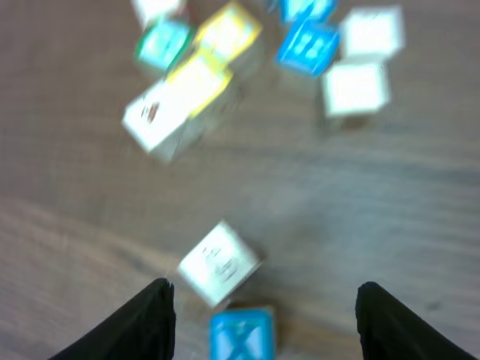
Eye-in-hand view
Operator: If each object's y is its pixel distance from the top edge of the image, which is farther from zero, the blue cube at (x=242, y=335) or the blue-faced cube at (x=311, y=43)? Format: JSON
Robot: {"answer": "the blue cube"}
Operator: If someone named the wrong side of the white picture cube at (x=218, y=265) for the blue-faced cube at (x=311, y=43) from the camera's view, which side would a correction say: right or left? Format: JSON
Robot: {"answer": "right"}
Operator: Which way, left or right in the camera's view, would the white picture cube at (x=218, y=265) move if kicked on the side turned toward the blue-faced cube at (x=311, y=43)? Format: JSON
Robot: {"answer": "left"}
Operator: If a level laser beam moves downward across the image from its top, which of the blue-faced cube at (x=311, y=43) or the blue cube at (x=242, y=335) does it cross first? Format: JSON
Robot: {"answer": "the blue-faced cube"}
